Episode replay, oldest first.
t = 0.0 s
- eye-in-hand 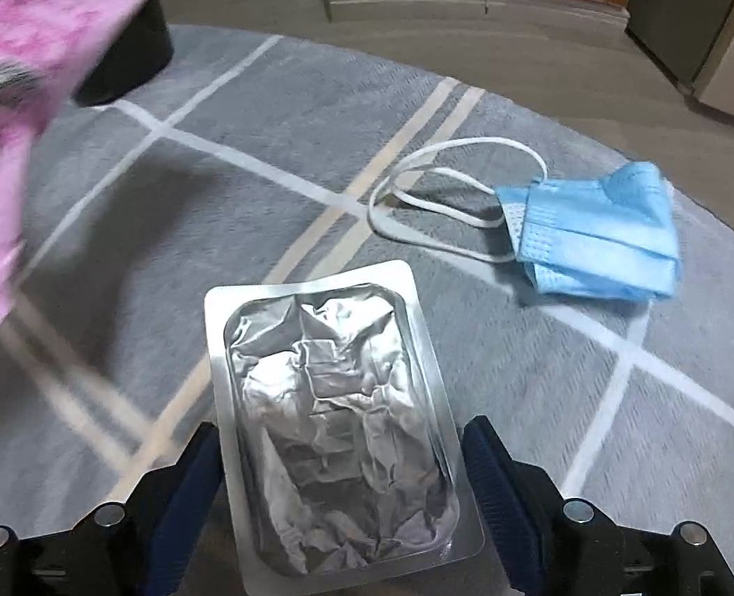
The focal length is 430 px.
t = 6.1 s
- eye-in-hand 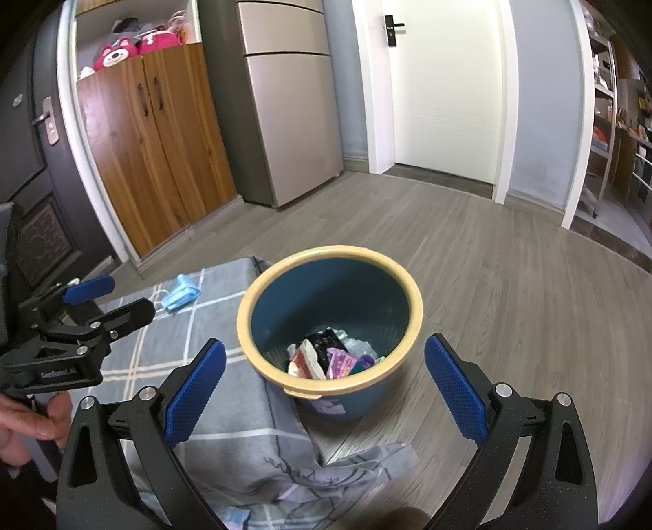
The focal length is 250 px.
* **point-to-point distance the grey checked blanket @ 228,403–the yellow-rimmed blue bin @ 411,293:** 285 millimeters
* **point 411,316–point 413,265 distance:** 501 millimeters
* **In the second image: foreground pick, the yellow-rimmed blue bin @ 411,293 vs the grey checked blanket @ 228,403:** the grey checked blanket
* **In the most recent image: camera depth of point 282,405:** 303 millimeters
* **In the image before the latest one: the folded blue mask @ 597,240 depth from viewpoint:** 132 millimeters
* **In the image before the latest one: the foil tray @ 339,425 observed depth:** 112 millimeters
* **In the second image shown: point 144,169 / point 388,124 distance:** 1343 millimeters
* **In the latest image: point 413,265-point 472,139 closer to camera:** point 413,265
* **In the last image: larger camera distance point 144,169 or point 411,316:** point 144,169
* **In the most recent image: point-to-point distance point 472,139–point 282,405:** 1546 millimeters
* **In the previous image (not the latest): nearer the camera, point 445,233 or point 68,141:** point 445,233
